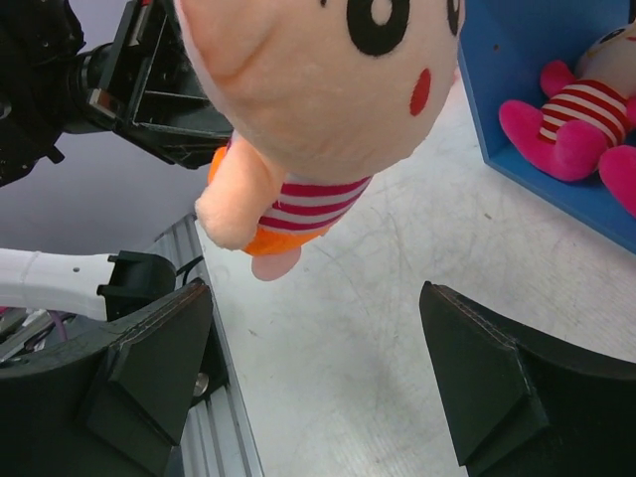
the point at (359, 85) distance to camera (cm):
10.7
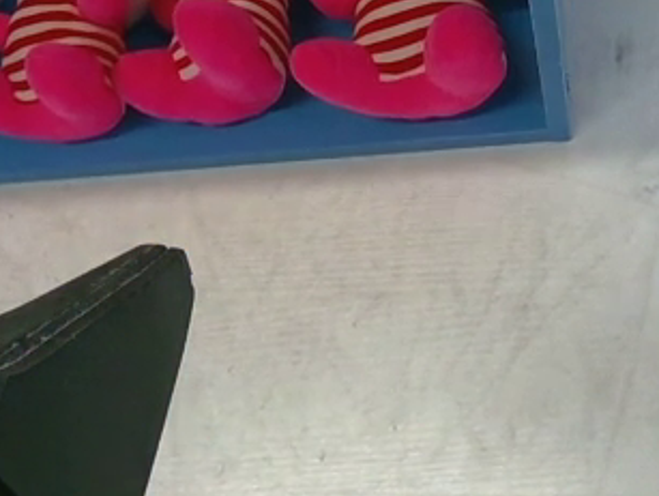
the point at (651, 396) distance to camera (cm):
39.6
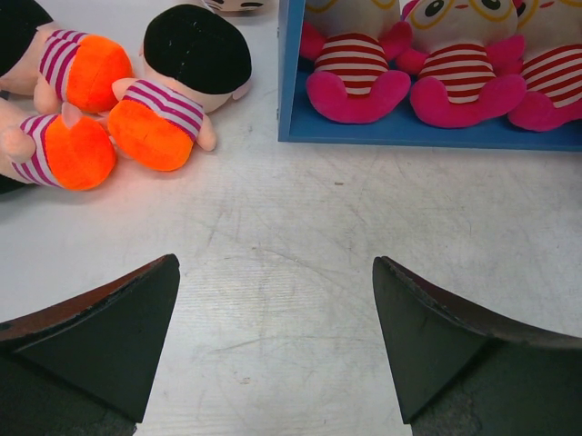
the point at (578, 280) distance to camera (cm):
39.4
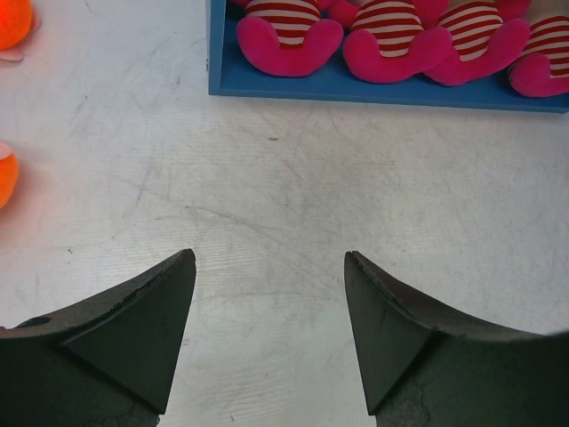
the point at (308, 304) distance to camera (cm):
35.6
